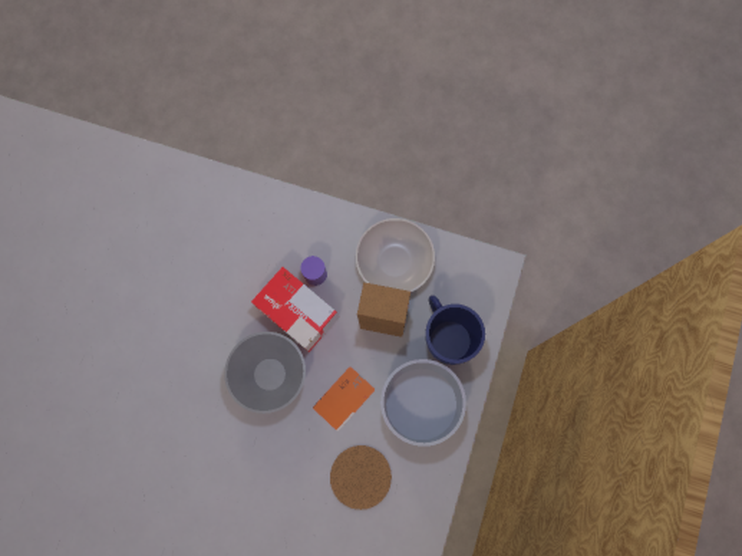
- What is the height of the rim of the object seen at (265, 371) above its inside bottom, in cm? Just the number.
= 4
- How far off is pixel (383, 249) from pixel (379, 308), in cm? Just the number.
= 18
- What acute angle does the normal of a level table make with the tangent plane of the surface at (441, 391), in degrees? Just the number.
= 89
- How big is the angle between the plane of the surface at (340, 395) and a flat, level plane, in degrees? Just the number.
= 0
